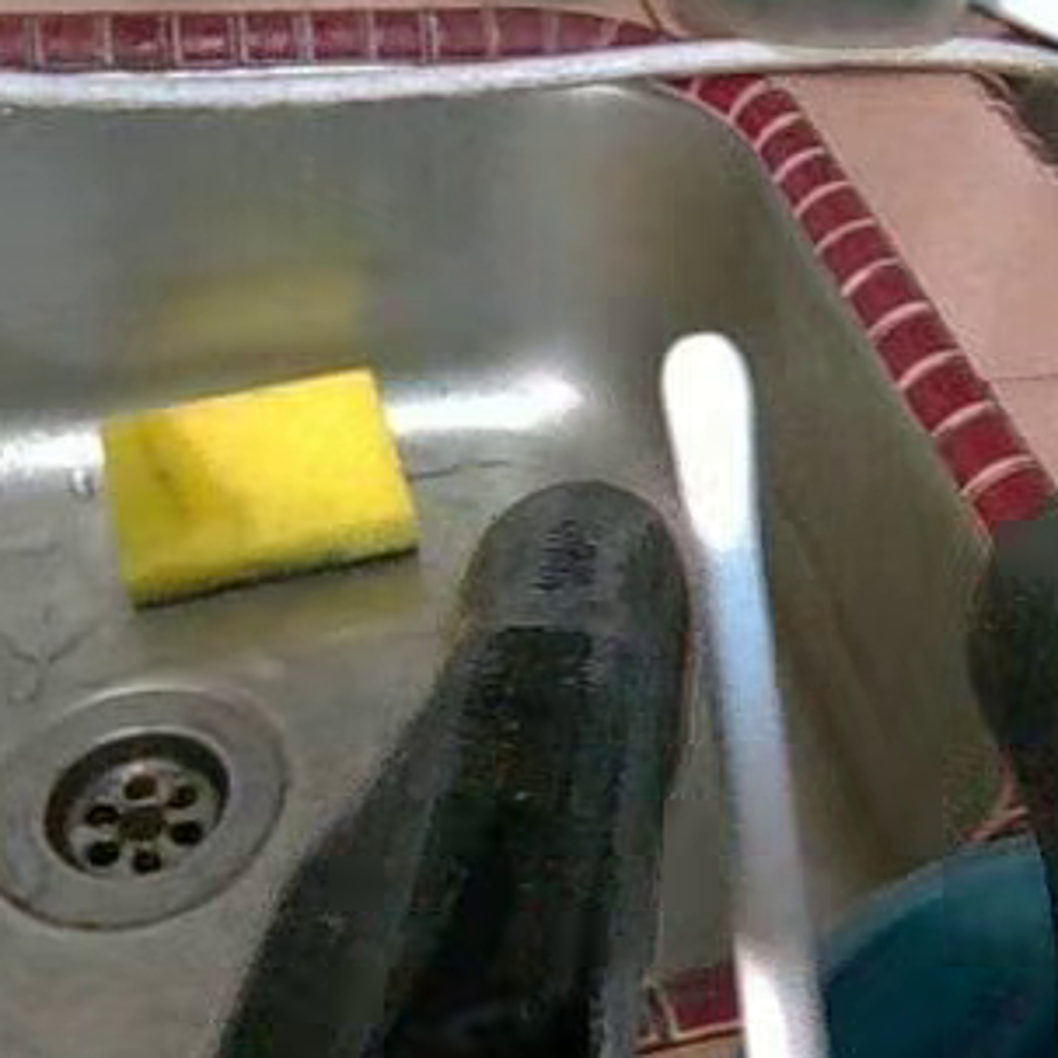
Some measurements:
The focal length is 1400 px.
(1) Set the gripper width for the yellow sponge at pixel (274, 480): how wide is it in centimeters?
Solution: 9.2 cm
(2) How far into the scene is the yellow sponge at pixel (274, 480), counting from the camera in centimeters?
Solution: 46.5 cm
